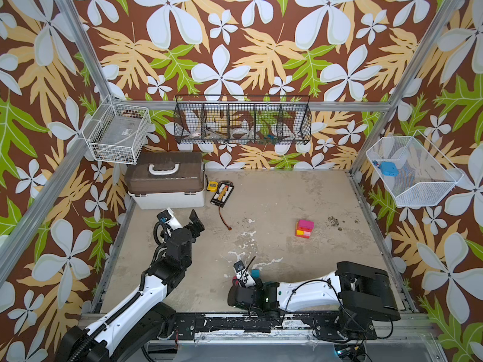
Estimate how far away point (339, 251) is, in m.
0.941
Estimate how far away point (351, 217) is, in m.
1.046
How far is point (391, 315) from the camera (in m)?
0.429
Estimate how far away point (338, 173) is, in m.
1.243
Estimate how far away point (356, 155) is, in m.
1.188
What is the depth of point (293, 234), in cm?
98.6
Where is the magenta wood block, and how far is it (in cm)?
(307, 230), 94.0 cm
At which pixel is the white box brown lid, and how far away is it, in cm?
(183, 177), 89.0 cm
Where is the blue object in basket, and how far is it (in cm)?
(390, 168), 87.4 cm
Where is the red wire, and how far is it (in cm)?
(229, 227), 100.1 cm
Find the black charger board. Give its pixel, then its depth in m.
(225, 188), 1.128 m
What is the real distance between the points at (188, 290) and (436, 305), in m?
0.858
